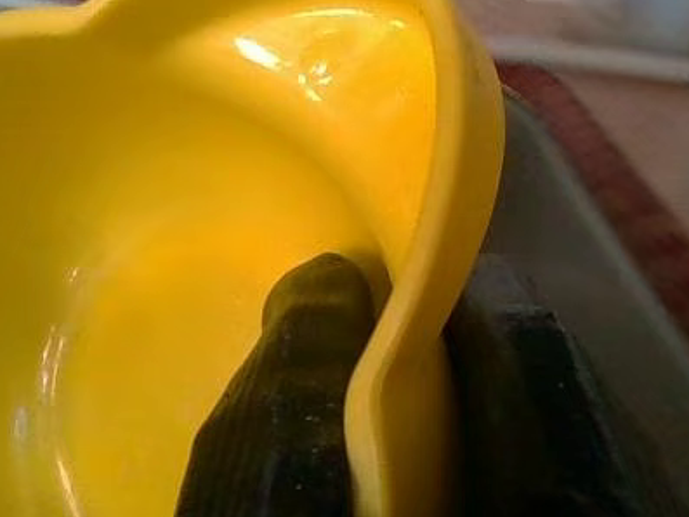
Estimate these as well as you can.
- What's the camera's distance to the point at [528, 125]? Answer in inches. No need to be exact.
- Approx. 11 in
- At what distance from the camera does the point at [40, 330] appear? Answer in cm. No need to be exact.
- Approx. 14 cm
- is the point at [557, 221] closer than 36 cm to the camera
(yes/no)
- Yes
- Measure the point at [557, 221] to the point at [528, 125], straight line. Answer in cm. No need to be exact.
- Approx. 5 cm
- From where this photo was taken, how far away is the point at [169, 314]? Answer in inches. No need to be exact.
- Approx. 5 in
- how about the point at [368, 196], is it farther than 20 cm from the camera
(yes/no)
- No
